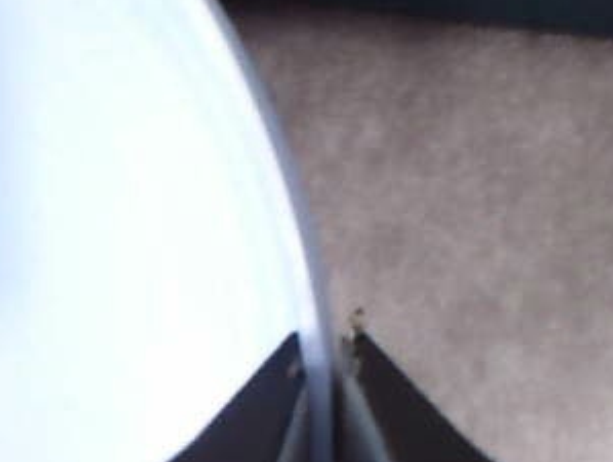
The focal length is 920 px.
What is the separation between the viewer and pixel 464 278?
9.06 inches

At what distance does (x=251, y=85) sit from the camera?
11.4 cm

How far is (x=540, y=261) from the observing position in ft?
0.723

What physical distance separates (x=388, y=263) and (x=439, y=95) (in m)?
0.045

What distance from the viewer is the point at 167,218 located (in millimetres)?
155

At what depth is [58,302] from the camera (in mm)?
172

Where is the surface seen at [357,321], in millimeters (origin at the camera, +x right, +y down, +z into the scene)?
(13, 24, 244)

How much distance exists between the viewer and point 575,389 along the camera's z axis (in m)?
0.216

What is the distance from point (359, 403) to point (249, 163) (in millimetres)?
49

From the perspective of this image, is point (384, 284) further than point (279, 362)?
Yes

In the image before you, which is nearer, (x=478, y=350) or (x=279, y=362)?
(x=279, y=362)

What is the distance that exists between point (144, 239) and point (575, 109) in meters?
0.111

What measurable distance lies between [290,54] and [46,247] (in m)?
0.108

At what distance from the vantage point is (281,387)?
11.1 cm

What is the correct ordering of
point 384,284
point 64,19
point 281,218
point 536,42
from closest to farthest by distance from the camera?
point 281,218
point 64,19
point 536,42
point 384,284

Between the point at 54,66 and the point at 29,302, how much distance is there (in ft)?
0.150

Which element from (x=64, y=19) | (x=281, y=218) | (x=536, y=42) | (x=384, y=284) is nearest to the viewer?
(x=281, y=218)

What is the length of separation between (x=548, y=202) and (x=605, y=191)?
0.014 m

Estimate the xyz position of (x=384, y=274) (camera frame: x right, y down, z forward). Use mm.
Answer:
(20, 11, 241)

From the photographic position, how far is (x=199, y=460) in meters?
0.094

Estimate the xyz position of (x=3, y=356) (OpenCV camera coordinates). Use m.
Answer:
(-0.058, 0.024, 0.181)

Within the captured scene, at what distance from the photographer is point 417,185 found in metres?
0.236

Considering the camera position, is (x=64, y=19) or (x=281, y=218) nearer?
(x=281, y=218)
